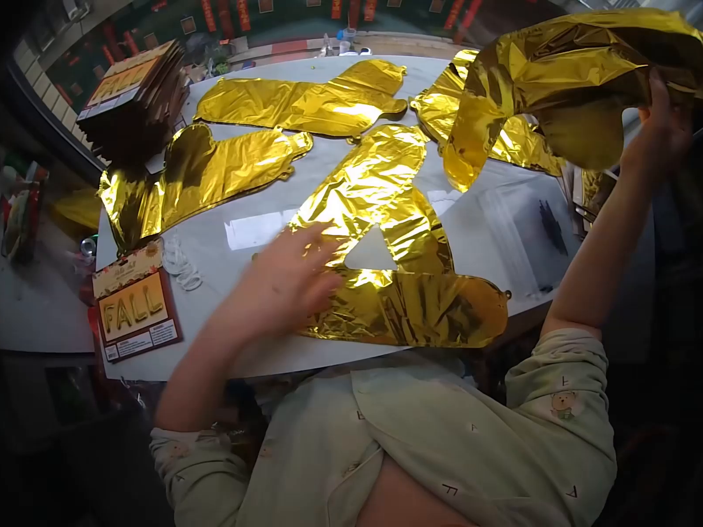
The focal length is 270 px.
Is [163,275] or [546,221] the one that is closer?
[163,275]

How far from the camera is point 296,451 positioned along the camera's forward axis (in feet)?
0.772

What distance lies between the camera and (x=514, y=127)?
450 mm

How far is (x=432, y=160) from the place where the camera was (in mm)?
424

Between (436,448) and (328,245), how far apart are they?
25.5 cm

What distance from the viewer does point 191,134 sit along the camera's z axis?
1.324 feet

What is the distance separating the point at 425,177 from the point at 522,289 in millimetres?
252

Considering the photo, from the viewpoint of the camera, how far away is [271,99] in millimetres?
428

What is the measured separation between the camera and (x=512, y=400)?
294 millimetres

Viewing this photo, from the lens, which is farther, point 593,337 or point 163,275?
point 163,275

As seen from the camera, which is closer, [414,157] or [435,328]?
[435,328]

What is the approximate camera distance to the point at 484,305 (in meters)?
0.380

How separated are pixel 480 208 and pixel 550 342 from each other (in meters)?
0.249

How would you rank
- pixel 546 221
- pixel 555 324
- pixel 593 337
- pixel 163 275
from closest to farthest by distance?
pixel 593 337 → pixel 555 324 → pixel 163 275 → pixel 546 221

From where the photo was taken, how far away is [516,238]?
1.333ft

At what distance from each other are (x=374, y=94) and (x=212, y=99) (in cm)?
32.6

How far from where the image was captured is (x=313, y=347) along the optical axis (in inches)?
13.87

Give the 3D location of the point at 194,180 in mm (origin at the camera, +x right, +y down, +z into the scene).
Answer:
(-271, -137, 390)

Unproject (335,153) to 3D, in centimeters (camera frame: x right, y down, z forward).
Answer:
(-2.8, -17.9, 41.4)

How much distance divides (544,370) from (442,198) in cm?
30.4

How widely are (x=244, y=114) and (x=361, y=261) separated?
0.348 metres

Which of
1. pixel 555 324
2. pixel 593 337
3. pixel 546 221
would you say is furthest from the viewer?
pixel 546 221

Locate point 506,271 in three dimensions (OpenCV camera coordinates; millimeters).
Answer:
(255, 15, 395)
